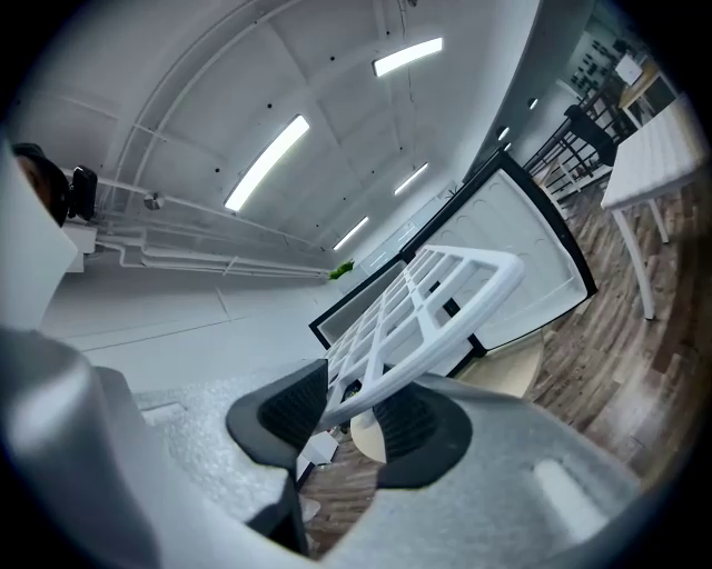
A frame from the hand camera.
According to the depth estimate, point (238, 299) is 2.4m from the camera.
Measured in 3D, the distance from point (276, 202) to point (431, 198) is 4.3m.
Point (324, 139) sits 2.3m from the camera.
